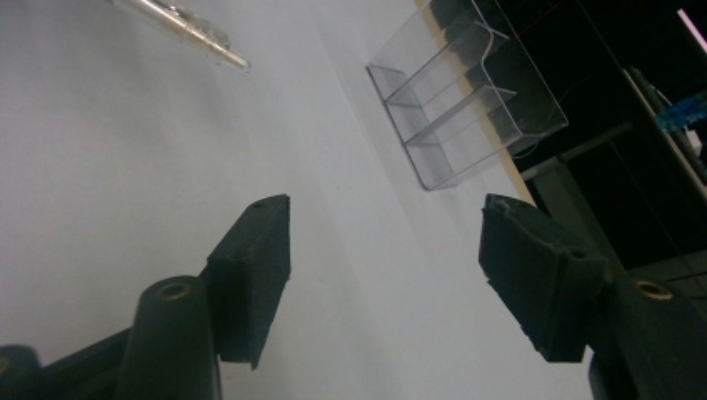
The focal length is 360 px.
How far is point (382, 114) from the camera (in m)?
0.302
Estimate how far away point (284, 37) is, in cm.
26.6
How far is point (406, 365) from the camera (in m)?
0.204
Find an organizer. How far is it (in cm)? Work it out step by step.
Pixel: (469, 104)
Opposite edges: (390, 119), (526, 55)
Span in pixels = sqrt((526 - 390)**2 + (119 - 55)**2) = 150 px
True span ~ 11.4 cm
Depth = focal length * true span / span in pixels = 360 * 11.4 / 150 = 27.4 cm
